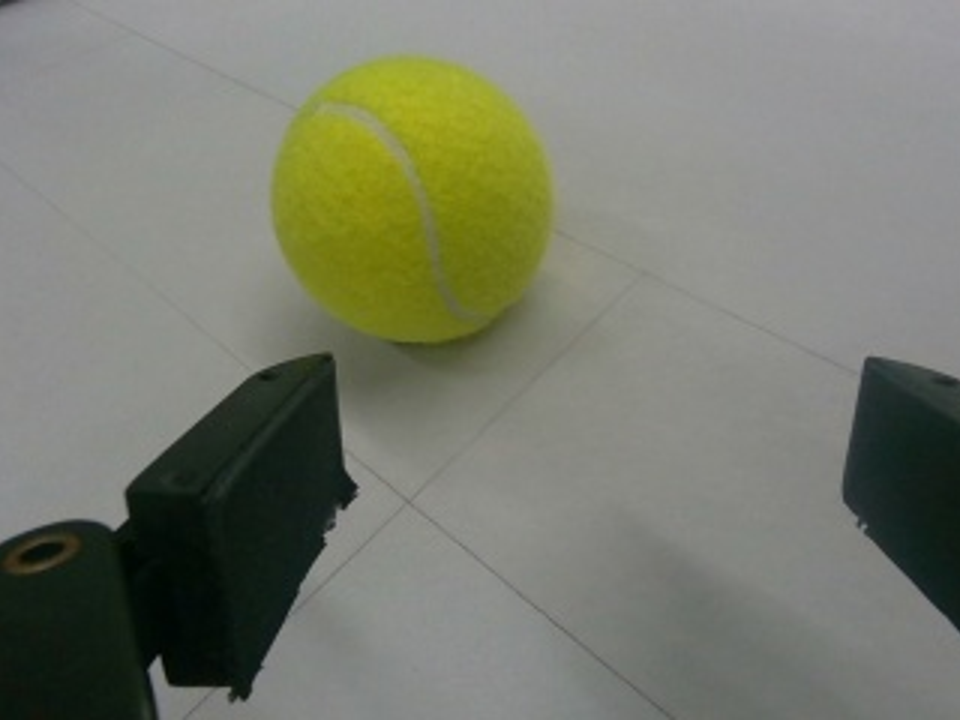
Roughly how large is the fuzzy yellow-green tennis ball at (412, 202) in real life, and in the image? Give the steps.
Real size ≈ 6.1 cm
Edges: (412, 58), (412, 340)
Size in the image = 340 - 58 = 282 px
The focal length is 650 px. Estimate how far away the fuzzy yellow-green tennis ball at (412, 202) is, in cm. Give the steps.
Depth = focal length · real size / size in the image = 650 · 6.1 / 282 = 14.1 cm
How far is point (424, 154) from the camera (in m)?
0.131
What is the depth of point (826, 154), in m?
0.221
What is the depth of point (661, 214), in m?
0.205
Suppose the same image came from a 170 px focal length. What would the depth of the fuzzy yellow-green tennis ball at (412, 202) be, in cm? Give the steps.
Depth = focal length · real size / size in the image = 170 · 6.1 / 282 = 3.7 cm
